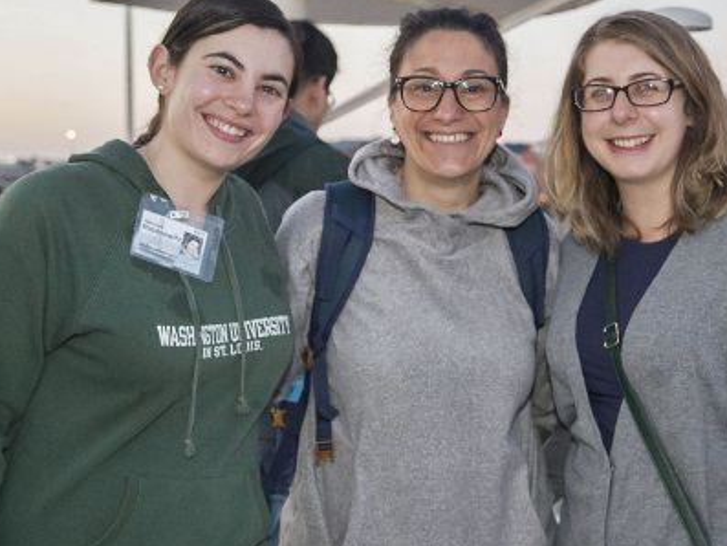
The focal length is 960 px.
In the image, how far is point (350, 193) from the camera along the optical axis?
2.08 metres

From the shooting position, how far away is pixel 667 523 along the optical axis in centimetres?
178

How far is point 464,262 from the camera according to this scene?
2.01 metres

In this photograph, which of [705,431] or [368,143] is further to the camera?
[368,143]

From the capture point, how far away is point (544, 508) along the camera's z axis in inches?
78.8

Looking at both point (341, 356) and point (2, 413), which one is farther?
point (341, 356)

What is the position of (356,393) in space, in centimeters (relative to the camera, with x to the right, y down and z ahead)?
(-1, 24, 193)

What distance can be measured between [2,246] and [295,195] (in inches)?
57.1

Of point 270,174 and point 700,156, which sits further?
point 270,174

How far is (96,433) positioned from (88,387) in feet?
0.26

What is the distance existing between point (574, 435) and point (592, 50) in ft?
2.59

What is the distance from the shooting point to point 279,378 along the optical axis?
1.86 metres

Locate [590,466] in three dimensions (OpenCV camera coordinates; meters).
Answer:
(0.45, 0.38, 1.88)

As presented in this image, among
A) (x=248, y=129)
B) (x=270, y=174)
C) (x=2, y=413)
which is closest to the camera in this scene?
(x=2, y=413)

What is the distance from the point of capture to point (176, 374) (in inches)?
66.1

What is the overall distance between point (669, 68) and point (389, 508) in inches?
40.7

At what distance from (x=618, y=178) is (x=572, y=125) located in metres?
0.18

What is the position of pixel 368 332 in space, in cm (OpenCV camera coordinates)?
(1, 12, 193)

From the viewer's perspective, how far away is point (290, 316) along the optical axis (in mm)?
1928

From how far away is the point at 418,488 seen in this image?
1904 mm

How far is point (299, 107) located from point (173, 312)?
1.94m

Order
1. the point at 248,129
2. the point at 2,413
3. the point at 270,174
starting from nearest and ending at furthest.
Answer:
the point at 2,413, the point at 248,129, the point at 270,174

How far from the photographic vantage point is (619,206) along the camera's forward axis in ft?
6.69
